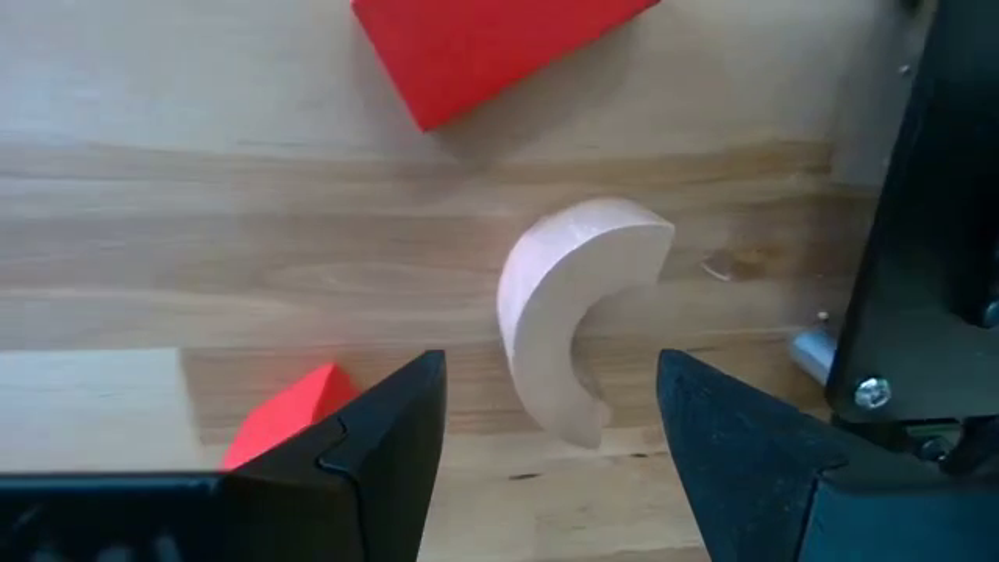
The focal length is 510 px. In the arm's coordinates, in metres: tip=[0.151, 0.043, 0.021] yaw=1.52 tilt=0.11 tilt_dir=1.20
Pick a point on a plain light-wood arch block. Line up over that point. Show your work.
Plain light-wood arch block: at (576, 317)
Spot straight below the gripper: (544, 325)
Gap right in the picture ≈ 0.008 m
Gap up in the picture ≈ 0.001 m
Picture right, in the arm's axes = (cos(yaw), sin(yaw)) = (cos(1.52), sin(1.52)) = (0.051, 0.999)
Picture up, in the arm's axes = (-sin(yaw), cos(yaw)) = (-0.999, 0.051)
Move = gap right × picture right + gap up × picture up = 0.008 × (0.051, 0.999) + 0.001 × (-0.999, 0.051) = (-0.001, 0.008) m
Target = tip + move = (0.151, 0.043) + (-0.001, 0.008) = (0.150, 0.051) m
Distance to move = √((-0.001)² + 0.008²) = 0.008 m
Lined up to begin with (within 0.02 m)? 0.008 < 0.02, so yes
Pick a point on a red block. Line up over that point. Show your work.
Red block: at (486, 49)
Spot straight below the gripper: (544, 325)
Gap right in the picture ≈ -0.013 m
Gap up in the picture ≈ 0.064 m
Picture right, in the arm's axes = (cos(yaw), sin(yaw)) = (cos(1.52), sin(1.52)) = (0.051, 0.999)
Picture up, in the arm's axes = (-sin(yaw), cos(yaw)) = (-0.999, 0.051)
Move = gap right × picture right + gap up × picture up = -0.013 × (0.051, 0.999) + 0.064 × (-0.999, 0.051) = (-0.065, -0.010) m
Target = tip + move = (0.151, 0.043) + (-0.065, -0.010) = (0.086, 0.033) m
Distance to move = √((-0.065)² + (-0.010)²) = 0.066 m
Lined up to begin with (within 0.02 m)? 0.066 ≥ 0.02, so no
